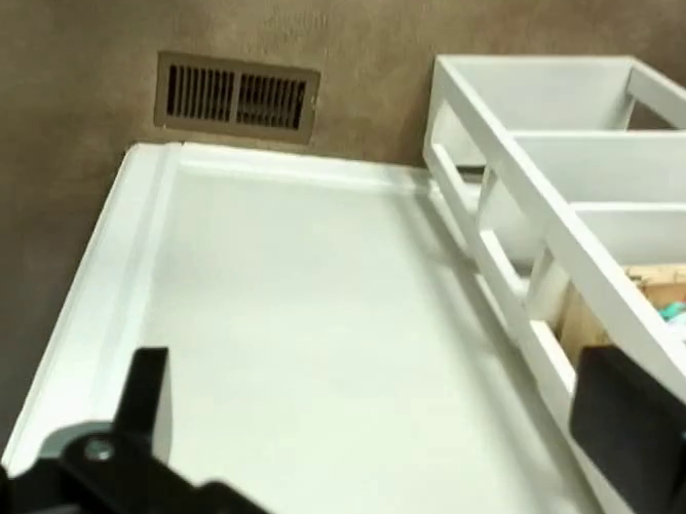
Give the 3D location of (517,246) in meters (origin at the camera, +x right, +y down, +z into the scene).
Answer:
(0.234, -0.013, 1.082)

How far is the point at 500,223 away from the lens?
3.565 ft

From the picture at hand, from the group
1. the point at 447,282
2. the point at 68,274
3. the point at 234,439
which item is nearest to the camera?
the point at 234,439

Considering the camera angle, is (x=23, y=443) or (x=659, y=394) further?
(x=23, y=443)

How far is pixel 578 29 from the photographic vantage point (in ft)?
4.467

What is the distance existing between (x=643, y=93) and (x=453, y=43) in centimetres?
31.5

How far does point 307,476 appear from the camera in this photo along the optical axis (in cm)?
68.6

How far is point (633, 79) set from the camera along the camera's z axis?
135.6 centimetres

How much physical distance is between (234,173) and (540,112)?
54.2 cm

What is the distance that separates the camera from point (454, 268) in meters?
1.138

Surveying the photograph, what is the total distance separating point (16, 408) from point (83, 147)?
0.674 meters

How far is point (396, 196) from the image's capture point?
4.435 ft

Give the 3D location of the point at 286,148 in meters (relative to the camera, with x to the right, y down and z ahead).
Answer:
(-0.108, -0.201, 1.400)

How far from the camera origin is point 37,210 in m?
1.399

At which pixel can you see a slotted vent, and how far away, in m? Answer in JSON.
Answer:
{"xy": [236, 97], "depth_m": 1.343}

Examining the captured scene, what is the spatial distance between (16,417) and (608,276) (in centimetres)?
138.9

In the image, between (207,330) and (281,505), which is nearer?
(281,505)

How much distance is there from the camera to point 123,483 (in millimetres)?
103
